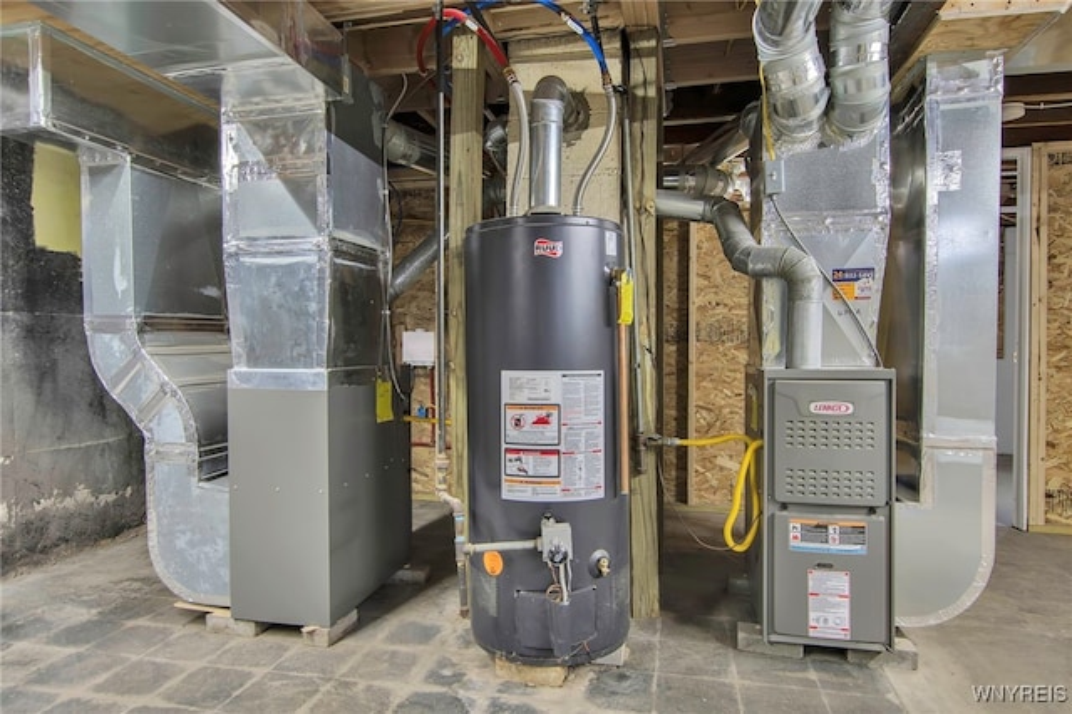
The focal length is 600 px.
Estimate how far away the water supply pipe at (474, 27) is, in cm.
231.8
